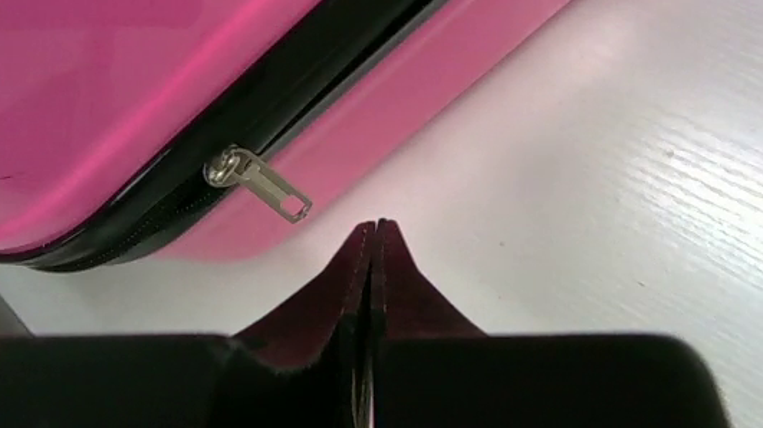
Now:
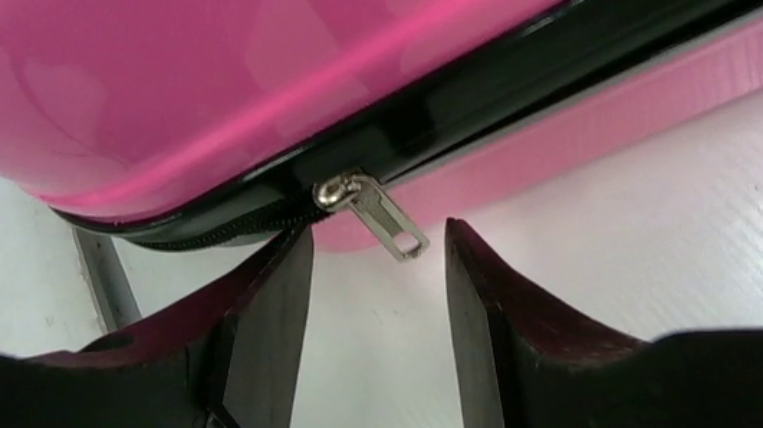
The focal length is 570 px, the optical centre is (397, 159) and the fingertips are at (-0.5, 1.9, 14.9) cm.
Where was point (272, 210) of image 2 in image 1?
[177, 196]
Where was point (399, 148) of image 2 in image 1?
[260, 118]
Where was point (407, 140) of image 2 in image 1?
[264, 109]
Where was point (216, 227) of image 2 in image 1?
[134, 224]
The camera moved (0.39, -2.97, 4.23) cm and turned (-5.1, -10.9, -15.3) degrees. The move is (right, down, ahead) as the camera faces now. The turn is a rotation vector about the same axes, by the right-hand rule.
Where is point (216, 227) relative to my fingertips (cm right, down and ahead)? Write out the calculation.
Same point in image 1: (134, 224)
Lens distortion: small
Without the rotation = (134, 224) rotated by (5.1, 10.9, 15.3) degrees = (255, 118)
Disparity in y = 118 − 227 = -109 px
Pixels from centre = 118 − 159 = -41 px
Depth = (focal length × move down − pixels from centre × move ahead) ÷ disparity = (570 × (-2.97) − (-41) × 4.23) ÷ (-109) = (-1692.9 − (-173.43)) ÷ (-109) = -1519.47 ÷ (-109) = 13.9 cm
Right of the camera = (x − centre x) × depth ÷ focal length = (216 − 397) × 13.9 ÷ 570 = -4.4 cm
Down from the camera = (y − centre y) × depth ÷ focal length = (227 − 159) × 13.9 ÷ 570 = 1.7 cm
From the fingertips = (right, down, depth) − fingertips = (-4.4, 1.7, 13.9) − (-0.5, 1.9, 14.9) = (-3.9, -0.2, -1.0) cm
Between the fingers? maybe
